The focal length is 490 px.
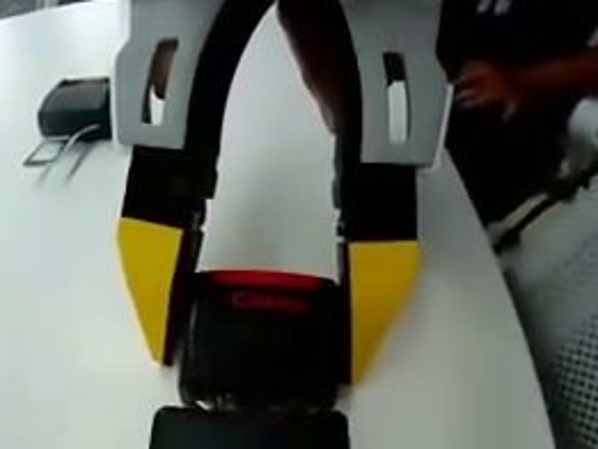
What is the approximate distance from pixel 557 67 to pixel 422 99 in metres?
0.658

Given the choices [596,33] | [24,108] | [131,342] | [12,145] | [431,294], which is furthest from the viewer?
[596,33]

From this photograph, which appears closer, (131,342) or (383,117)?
(383,117)

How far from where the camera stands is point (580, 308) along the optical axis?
0.576 feet

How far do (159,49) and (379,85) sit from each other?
0.215ft

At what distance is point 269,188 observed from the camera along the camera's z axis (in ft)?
0.747

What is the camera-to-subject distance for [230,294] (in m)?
0.140

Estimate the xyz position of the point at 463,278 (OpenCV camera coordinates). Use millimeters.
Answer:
(70, 20, 196)

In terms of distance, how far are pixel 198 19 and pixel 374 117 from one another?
0.059 metres

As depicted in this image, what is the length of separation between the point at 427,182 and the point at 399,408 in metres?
0.131

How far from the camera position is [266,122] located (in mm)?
276

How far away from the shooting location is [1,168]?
237 mm

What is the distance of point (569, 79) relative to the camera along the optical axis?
0.642m

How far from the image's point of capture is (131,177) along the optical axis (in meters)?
0.141

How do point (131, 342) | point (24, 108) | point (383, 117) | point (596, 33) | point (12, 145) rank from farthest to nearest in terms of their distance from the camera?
1. point (596, 33)
2. point (24, 108)
3. point (12, 145)
4. point (131, 342)
5. point (383, 117)

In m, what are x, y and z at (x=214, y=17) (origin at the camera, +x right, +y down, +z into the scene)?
(-0.023, -0.064, 0.136)

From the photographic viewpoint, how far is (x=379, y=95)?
0.137 metres

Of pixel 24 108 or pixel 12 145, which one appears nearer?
pixel 12 145

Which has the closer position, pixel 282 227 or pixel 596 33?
pixel 282 227

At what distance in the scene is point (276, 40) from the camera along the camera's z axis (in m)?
0.388

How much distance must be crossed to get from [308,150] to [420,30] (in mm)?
128

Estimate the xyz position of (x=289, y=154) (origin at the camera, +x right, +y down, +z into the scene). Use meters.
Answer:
(-0.004, -0.036, 0.251)

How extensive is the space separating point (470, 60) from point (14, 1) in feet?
6.111
